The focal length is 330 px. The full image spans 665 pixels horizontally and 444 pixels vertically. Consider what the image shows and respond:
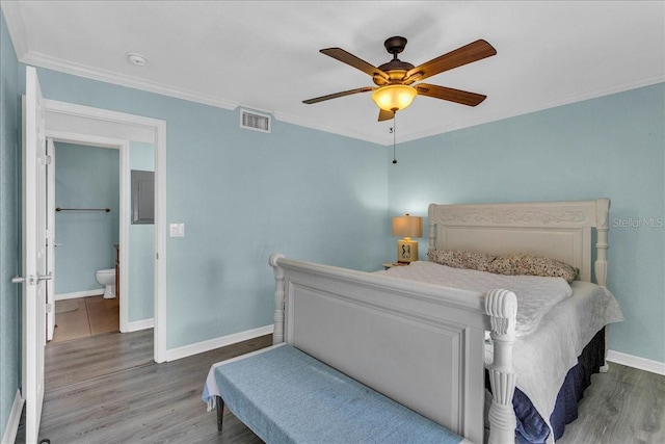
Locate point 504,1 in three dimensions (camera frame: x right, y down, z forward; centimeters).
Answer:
(91, -116, 176)

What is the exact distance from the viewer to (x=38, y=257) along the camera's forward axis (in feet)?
6.18

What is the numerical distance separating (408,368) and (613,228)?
101 inches

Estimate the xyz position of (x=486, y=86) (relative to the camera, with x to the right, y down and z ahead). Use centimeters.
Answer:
(134, -117, 288)

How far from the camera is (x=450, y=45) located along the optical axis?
7.15ft

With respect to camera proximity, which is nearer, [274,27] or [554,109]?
[274,27]

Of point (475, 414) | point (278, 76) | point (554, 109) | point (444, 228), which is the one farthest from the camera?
point (444, 228)

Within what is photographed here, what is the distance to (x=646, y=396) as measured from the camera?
2.36 meters

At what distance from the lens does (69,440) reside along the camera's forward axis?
6.22ft

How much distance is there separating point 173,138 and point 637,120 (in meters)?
3.99

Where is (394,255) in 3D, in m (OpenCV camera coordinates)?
(0.90, 0.49, 4.86)

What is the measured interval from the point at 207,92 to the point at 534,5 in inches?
99.7

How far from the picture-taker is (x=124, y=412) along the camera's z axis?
7.11 ft

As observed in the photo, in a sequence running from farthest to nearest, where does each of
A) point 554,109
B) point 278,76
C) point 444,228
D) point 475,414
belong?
point 444,228
point 554,109
point 278,76
point 475,414

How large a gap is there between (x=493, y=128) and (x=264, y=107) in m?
2.51

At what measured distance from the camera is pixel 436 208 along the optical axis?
4.06 m

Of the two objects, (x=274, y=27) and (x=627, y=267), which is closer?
(x=274, y=27)

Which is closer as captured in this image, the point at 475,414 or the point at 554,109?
the point at 475,414

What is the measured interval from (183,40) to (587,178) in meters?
3.52

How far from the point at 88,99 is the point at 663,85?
454 cm

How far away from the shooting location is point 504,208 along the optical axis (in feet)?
11.3

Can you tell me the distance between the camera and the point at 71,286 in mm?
5035

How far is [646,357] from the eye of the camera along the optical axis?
9.08ft
